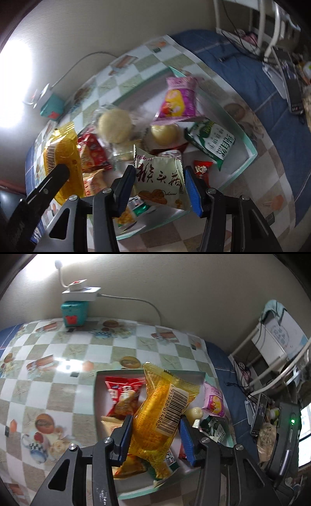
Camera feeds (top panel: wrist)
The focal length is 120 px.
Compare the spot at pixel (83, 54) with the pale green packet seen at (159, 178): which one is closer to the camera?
pale green packet seen at (159, 178)
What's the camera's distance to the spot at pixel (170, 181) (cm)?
11.6
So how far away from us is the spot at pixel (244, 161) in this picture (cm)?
14.7
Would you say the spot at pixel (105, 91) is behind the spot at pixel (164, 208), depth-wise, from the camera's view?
Yes
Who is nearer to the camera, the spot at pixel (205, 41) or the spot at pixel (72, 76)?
spot at pixel (205, 41)
